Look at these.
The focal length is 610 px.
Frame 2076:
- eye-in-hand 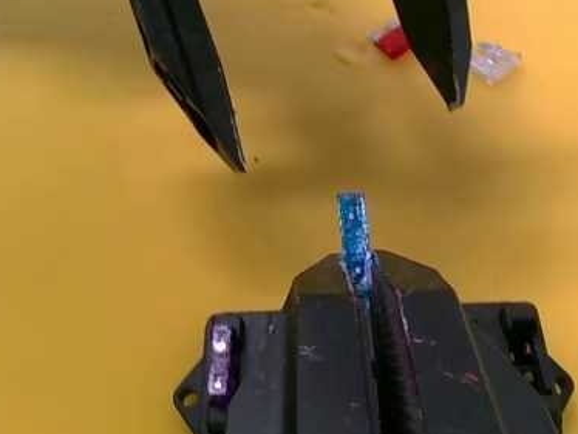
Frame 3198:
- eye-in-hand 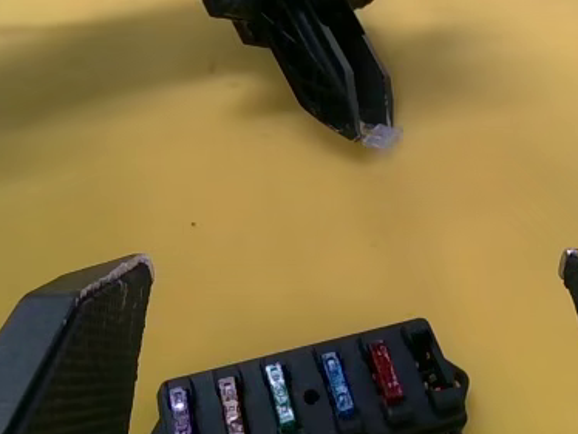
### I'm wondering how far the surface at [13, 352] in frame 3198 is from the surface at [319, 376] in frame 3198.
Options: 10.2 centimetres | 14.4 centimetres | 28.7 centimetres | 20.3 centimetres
14.4 centimetres

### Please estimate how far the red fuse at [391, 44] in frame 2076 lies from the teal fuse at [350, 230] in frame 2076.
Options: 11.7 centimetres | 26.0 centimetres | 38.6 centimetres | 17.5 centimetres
17.5 centimetres

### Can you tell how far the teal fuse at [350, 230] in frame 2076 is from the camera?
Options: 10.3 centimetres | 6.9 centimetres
10.3 centimetres

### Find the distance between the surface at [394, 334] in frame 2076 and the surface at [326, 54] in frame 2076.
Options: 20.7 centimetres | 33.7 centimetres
20.7 centimetres

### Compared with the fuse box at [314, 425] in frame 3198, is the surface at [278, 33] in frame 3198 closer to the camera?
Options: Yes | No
No

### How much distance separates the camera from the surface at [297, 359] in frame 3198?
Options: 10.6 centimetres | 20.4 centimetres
20.4 centimetres

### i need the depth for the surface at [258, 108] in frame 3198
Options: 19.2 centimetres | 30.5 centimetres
30.5 centimetres

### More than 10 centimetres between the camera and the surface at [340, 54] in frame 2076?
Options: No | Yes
Yes

